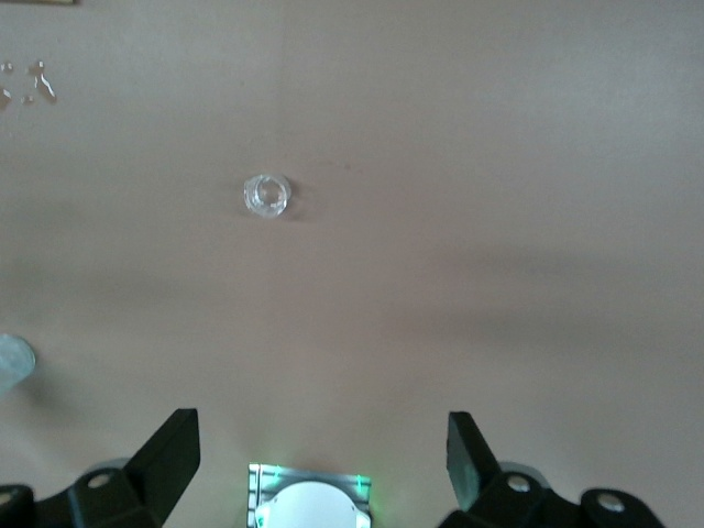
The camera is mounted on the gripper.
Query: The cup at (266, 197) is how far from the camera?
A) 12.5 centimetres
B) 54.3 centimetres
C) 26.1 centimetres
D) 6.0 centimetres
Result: B) 54.3 centimetres
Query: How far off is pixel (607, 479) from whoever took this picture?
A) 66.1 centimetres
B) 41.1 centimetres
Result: A) 66.1 centimetres
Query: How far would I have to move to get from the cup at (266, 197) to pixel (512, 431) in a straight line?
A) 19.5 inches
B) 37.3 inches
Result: A) 19.5 inches
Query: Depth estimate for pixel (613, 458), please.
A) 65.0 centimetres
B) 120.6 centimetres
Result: A) 65.0 centimetres
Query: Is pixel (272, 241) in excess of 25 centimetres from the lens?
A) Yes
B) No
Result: A) Yes
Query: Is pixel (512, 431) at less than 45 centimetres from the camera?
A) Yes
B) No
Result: B) No
